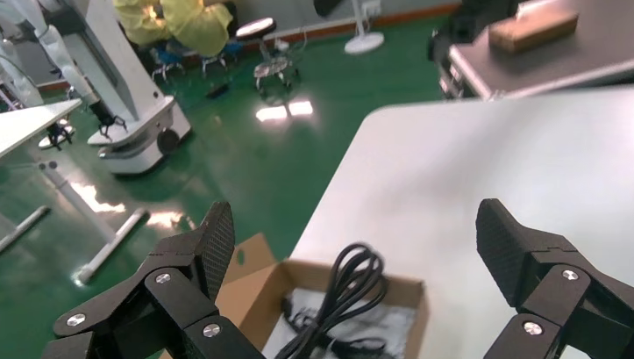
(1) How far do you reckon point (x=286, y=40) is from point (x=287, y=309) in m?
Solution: approximately 3.59 m
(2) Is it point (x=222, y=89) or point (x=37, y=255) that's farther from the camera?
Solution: point (x=222, y=89)
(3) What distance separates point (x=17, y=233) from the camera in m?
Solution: approximately 2.25 m
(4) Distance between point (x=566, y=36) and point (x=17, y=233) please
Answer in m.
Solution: approximately 2.89 m
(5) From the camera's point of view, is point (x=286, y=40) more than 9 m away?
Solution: no
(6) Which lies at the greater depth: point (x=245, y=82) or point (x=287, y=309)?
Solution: point (x=245, y=82)
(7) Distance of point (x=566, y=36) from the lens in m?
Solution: approximately 1.31 m
